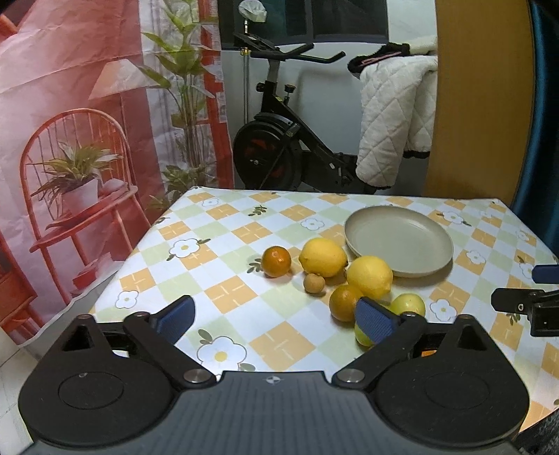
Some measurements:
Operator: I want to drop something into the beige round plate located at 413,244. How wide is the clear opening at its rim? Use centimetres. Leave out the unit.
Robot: 18.4
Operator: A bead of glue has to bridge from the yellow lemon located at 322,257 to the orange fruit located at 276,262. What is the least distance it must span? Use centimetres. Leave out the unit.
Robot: 1.5
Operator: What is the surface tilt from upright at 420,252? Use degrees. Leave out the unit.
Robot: 87
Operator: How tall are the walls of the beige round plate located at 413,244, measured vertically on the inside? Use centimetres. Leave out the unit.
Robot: 2.0
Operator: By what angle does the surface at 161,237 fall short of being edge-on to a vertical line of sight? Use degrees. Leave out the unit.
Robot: 90
